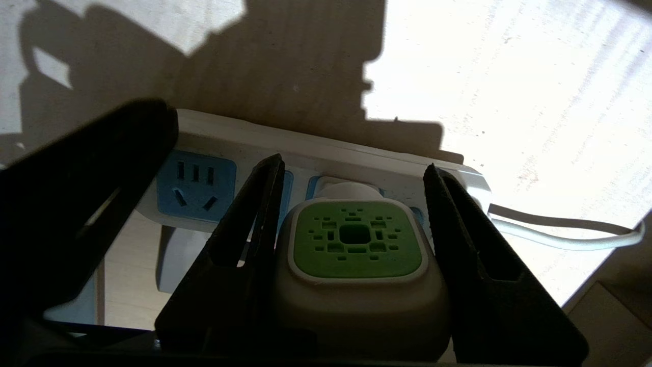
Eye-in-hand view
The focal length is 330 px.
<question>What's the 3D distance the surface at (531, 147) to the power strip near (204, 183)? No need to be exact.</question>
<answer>17 centimeters</answer>
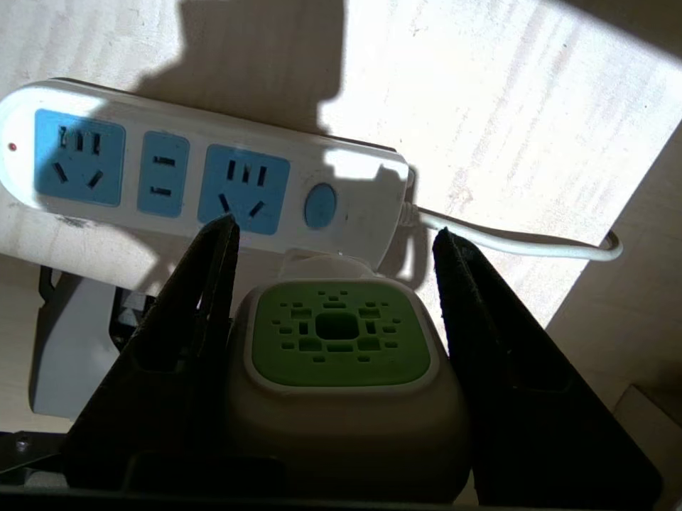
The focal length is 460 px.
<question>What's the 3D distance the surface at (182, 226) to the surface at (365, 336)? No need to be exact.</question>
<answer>13 centimeters</answer>
